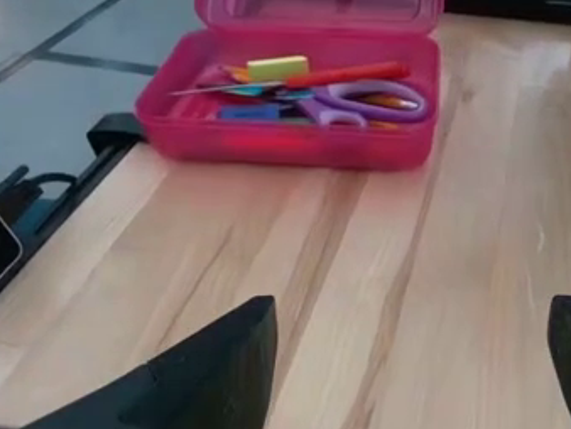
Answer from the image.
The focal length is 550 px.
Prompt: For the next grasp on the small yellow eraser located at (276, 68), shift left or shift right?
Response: Left.

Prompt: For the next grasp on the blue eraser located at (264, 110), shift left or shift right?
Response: Left.

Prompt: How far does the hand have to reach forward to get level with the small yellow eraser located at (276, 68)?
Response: 36.3 centimeters.

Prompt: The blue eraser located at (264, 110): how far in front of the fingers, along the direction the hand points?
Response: 32.1 centimeters.

